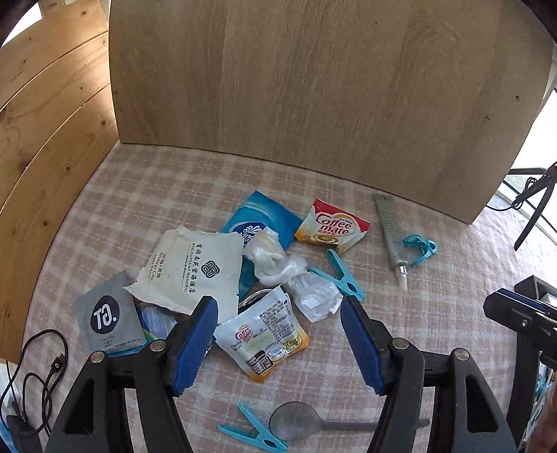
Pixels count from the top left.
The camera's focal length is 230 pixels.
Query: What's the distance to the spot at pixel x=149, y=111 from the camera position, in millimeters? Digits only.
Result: 230
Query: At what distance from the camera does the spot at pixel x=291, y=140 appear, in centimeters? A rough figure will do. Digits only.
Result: 24
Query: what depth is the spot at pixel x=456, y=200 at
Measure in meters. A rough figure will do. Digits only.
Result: 0.24
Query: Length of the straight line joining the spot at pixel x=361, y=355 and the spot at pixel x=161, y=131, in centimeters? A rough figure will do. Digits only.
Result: 31
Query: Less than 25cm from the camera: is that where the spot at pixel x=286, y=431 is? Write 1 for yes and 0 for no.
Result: 1
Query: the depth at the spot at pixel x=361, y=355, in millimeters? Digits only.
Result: 79
